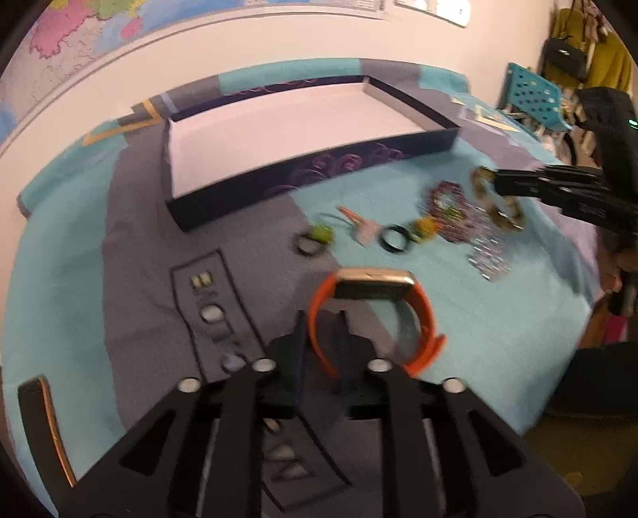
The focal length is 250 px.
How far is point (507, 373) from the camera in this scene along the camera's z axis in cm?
10.9

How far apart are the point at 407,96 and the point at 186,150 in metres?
0.286

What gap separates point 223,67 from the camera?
0.275 meters

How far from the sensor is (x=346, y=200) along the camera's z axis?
183mm

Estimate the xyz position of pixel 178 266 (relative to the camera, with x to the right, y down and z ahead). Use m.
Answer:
(-0.096, 0.006, 0.145)

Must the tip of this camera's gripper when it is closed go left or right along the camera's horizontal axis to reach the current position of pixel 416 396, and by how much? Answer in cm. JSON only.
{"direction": "right", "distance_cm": 2.8}

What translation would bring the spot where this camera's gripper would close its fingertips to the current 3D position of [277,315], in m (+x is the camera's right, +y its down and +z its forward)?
(-0.024, -0.002, 0.001)

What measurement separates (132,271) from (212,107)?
8.87 inches

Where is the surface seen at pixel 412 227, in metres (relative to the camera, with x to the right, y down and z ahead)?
(0.067, -0.021, 0.169)

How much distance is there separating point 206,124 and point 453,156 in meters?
0.300

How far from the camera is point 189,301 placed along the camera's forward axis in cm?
13.2

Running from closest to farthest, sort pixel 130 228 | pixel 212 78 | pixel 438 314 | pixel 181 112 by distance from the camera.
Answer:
pixel 438 314 < pixel 130 228 < pixel 181 112 < pixel 212 78

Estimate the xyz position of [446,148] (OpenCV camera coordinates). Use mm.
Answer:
(143, -124, 234)

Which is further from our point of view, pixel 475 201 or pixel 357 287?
pixel 475 201

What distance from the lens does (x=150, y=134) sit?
277 mm

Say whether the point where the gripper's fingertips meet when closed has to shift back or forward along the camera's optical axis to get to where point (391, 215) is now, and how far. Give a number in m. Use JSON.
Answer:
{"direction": "forward", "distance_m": 0.046}

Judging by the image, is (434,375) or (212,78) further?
(212,78)

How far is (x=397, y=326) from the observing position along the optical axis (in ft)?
0.427

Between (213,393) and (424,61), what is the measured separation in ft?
2.179

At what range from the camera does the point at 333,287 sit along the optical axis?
0.410 feet

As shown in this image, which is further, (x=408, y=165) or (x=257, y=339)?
(x=408, y=165)

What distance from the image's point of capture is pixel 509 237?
171 millimetres

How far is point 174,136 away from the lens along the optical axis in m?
0.228

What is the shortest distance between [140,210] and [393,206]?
0.712 feet

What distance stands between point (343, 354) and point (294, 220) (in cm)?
10.8

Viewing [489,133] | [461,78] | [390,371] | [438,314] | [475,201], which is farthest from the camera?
[461,78]

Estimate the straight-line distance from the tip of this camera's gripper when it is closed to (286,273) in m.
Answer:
0.036
